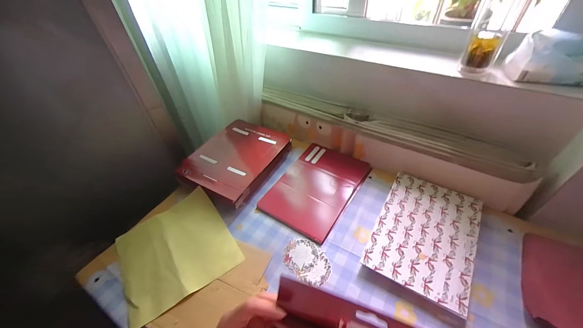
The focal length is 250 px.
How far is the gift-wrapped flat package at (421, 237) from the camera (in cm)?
50.8
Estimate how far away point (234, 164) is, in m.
0.67
